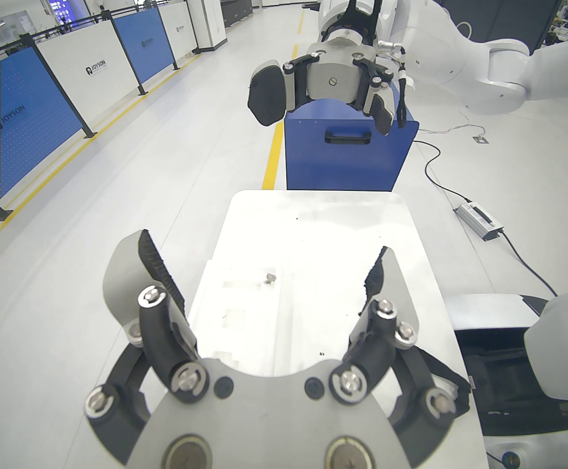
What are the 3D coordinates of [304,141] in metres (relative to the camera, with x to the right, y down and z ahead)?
(0.109, -0.324, 0.701)

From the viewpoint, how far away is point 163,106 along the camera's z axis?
3030mm

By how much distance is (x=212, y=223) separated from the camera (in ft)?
5.01

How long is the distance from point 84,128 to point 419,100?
430.0 centimetres

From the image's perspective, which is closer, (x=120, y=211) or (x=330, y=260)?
(x=330, y=260)

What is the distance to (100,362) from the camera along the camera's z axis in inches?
39.74

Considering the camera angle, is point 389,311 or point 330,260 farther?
point 330,260

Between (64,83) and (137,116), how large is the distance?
2.823ft

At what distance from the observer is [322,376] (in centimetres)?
5.8

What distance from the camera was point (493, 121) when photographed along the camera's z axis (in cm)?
213.5

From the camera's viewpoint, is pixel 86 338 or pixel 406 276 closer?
pixel 406 276

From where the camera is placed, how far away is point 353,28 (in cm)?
22.4

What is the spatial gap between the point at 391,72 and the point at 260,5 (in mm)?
9865

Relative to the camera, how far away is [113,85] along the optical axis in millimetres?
2909

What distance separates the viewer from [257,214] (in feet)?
2.34

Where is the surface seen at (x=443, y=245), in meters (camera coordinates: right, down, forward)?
(1.047, 0.045, 1.258)

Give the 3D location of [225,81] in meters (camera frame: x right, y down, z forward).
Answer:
(-0.770, -2.602, 3.425)

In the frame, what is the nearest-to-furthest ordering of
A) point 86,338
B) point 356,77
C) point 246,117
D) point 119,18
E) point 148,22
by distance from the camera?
1. point 356,77
2. point 86,338
3. point 246,117
4. point 119,18
5. point 148,22

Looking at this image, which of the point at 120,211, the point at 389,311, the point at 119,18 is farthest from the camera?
the point at 119,18

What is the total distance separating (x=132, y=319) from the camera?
0.08m

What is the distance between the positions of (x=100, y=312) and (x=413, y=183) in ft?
7.57

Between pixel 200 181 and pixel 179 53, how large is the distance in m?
4.42

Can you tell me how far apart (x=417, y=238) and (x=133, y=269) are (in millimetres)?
704
